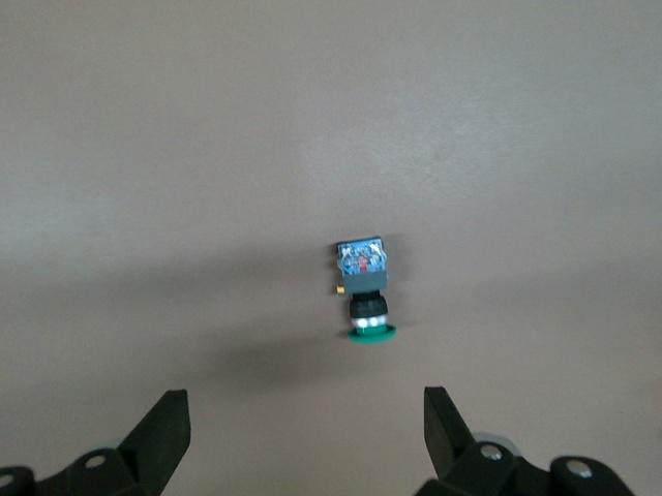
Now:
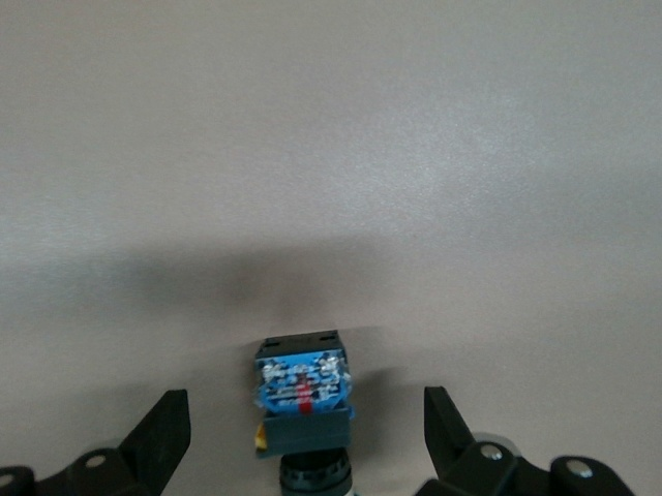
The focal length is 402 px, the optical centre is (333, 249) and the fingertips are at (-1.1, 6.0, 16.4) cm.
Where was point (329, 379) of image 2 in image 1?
[375, 255]
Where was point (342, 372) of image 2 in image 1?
[382, 251]
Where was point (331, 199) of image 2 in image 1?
[372, 164]
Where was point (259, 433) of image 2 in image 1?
[339, 285]
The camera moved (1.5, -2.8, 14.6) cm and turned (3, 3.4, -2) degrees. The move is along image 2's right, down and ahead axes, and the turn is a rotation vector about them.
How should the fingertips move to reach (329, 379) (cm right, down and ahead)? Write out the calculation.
Match in image 1: (375, 255)
Lens distortion: small
With the camera's turn undone = (375, 255) rotated by (-3, -3.4, 2) degrees = (350, 277)
Shift in y = 277 − 379 = -102 px
Pixels from centre = 277 − 249 = 28 px
Depth = (focal length × move down − pixels from centre × move ahead) / shift = (402 × (-2.8) − 28 × 14.6) / (-102) = (-1125.6 − 408.8) / (-102) = -1534.4 / (-102) = 15.0 cm
Right of the camera = (x − centre x) × depth / focal length = (329 − 333) × 15.0 / 402 = -0.1 cm
Down from the camera = (y − centre y) × depth / focal length = (379 − 249) × 15.0 / 402 = 4.9 cm
Offset = (right, down, depth) − fingertips = (-0.1, 4.9, 15.0) − (-1.1, 6.0, 16.4) = (1.0, -1.1, -1.4) cm
Between the fingers? maybe
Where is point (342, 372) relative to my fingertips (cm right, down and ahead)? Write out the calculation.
Match in image 1: (382, 251)
Lens distortion: small
With the camera's turn undone = (382, 251) rotated by (-3, -3.4, 2) degrees = (358, 273)
Shift in y = 273 − 372 = -99 px
Pixels from centre = 273 − 249 = 24 px
Depth = (focal length × move down − pixels from centre × move ahead) / shift = (402 × (-2.8) − 24 × 14.6) / (-99) = (-1125.6 − 350.4) / (-99) = -1476 / (-99) = 14.9 cm
Right of the camera = (x − centre x) × depth / focal length = (342 − 333) × 14.9 / 402 = 0.3 cm
Down from the camera = (y − centre y) × depth / focal length = (372 − 249) × 14.9 / 402 = 4.6 cm
Offset = (right, down, depth) − fingertips = (0.3, 4.6, 14.9) − (-1.1, 6.0, 16.4) = (1.4, -1.4, -1.5) cm
Between the fingers? maybe
